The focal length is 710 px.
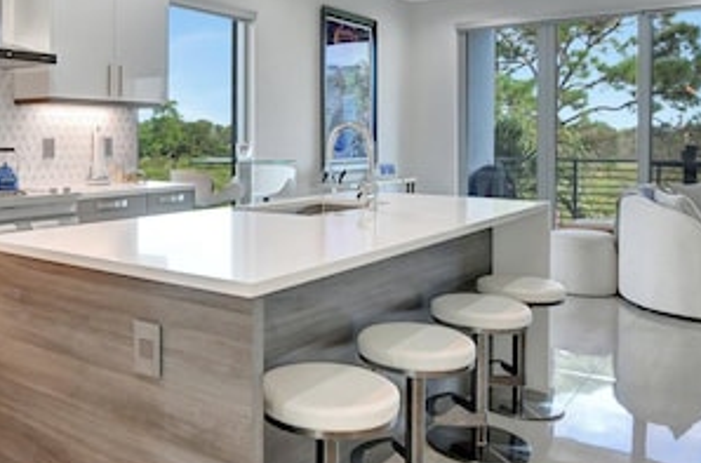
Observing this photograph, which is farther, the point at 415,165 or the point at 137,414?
the point at 415,165

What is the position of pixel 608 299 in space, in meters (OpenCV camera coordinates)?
(1.88, 0.47, 5.95)

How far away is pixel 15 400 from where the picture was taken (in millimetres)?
2181

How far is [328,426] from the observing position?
70.5 inches

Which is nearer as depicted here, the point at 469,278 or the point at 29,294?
the point at 29,294

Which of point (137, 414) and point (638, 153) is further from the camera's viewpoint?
point (638, 153)

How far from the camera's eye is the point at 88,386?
1.99 m

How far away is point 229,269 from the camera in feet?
5.67

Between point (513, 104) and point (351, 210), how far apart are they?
5.83 meters

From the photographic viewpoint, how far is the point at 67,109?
14.5 feet

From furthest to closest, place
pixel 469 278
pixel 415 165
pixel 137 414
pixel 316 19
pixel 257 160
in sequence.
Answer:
1. pixel 415 165
2. pixel 316 19
3. pixel 257 160
4. pixel 469 278
5. pixel 137 414

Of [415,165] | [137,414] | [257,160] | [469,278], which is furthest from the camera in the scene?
[415,165]

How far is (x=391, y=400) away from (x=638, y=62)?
22.7ft

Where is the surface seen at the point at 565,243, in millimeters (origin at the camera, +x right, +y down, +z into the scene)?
(1620, 48, 6018)

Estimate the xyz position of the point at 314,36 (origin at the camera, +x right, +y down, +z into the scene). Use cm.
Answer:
(-37, -195, 696)

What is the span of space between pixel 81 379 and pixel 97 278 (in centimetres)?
31

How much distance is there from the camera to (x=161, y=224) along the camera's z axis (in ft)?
8.26

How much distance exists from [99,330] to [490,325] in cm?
144

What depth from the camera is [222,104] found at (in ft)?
19.6

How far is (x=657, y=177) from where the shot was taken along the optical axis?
7880 mm

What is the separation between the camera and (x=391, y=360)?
87.8 inches

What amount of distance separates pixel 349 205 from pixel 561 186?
5506 millimetres

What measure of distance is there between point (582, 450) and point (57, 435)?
6.80 ft
